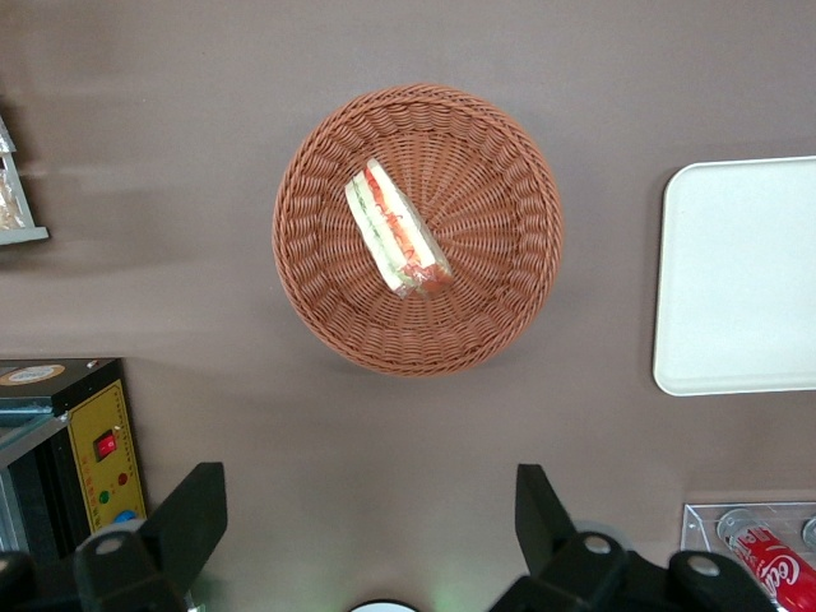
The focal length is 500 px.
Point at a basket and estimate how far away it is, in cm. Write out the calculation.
Position in the image: (497, 307)
Endpoints: (272, 249), (561, 213)
Size in pixels = √((561 − 272)² + (249 − 213)²) = 291 px
Actual size ≈ 29.3 cm
Distance = focal length × actual size / size in pixels = 500 × 29.3 / 291 = 50.3 cm
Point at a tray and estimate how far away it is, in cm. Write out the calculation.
Position in the image: (740, 273)
Endpoints: (734, 161), (734, 393)
Size in pixels = 393 − 161 = 232 px
Actual size ≈ 26.8 cm
Distance = focal length × actual size / size in pixels = 500 × 26.8 / 232 = 57.8 cm
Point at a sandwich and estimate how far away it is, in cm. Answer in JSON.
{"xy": [397, 230], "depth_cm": 45.3}
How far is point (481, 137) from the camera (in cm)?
49.6
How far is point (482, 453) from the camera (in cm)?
61.8
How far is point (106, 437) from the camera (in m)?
0.565
